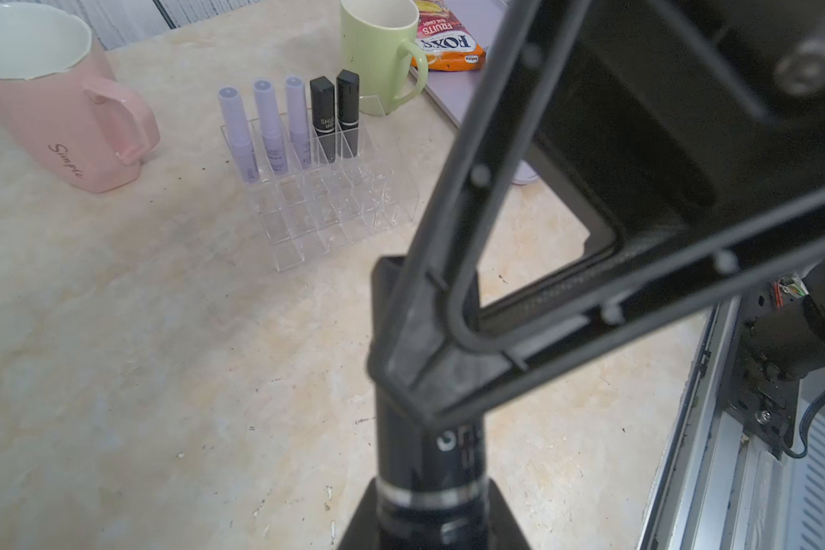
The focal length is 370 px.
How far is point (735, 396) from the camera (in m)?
0.349
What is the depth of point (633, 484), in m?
0.302
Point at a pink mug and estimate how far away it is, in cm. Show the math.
Pixel: (37, 91)
Edges: (8, 131), (98, 45)
Size in pixels = sqrt((98 - 8)^2 + (131 - 45)^2) = 124 px
Real size ≈ 8.3 cm
Depth = focal length * real size / size in pixels = 370 * 8.3 / 124 = 24.8 cm
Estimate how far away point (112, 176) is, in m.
0.315
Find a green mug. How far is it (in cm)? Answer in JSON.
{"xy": [378, 46], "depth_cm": 37.4}
